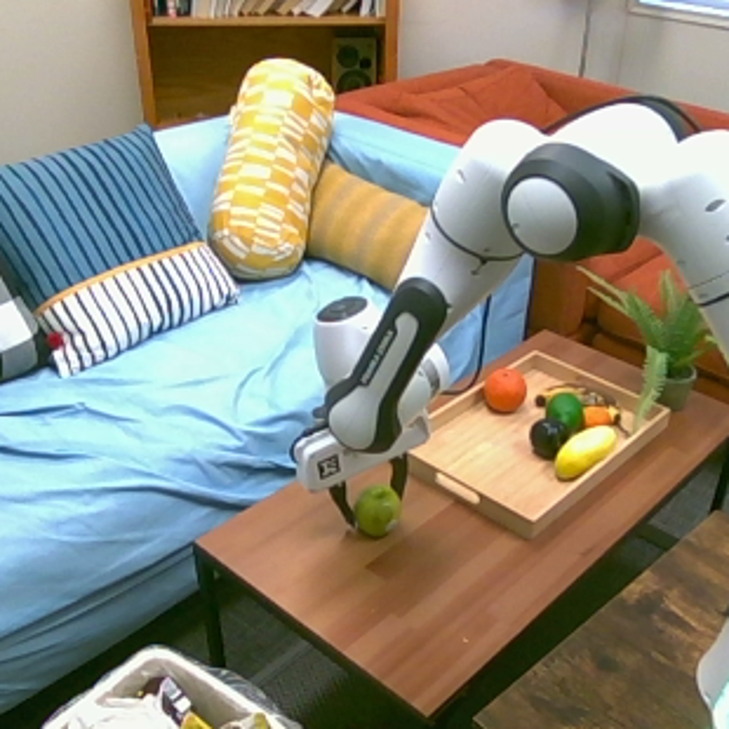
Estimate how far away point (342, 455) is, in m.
1.27
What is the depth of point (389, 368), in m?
1.03
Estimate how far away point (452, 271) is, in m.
0.96
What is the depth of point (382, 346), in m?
1.02
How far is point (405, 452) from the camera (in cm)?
133.6
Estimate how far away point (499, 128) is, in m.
0.90
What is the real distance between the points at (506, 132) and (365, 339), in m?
0.34
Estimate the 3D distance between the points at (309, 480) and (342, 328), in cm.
23.2
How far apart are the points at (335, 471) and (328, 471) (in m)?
0.01
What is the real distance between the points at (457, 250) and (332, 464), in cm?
41.5
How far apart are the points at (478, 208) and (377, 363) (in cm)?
21.2
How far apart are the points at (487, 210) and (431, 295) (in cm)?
10.7
